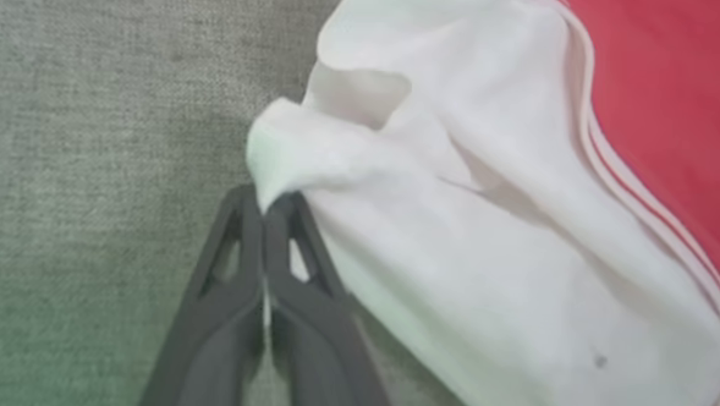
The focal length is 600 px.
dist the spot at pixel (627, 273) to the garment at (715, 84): 0.098 m
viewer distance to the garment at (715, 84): 0.211 m
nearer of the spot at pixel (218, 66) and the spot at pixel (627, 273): the spot at pixel (218, 66)
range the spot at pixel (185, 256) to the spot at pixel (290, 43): 0.055 m
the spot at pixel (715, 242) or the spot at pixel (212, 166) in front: the spot at pixel (212, 166)
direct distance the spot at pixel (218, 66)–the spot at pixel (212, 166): 0.023 m
